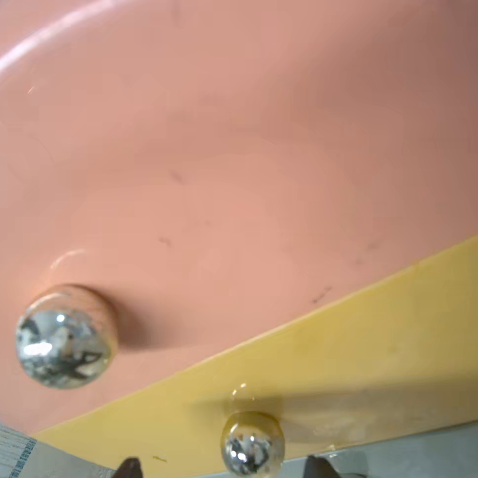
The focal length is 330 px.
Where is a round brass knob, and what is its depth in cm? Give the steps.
Location: (263, 457)
Endpoints: (221, 448), (284, 448)
Size in the image = 284 - 221 = 63 px
True size ≈ 2.1 cm
Distance from the camera = focal length × true size / size in the image = 330 × 2.1 / 63 = 11.0 cm
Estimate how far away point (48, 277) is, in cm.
7.3
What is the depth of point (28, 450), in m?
0.639
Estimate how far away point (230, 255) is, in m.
0.062
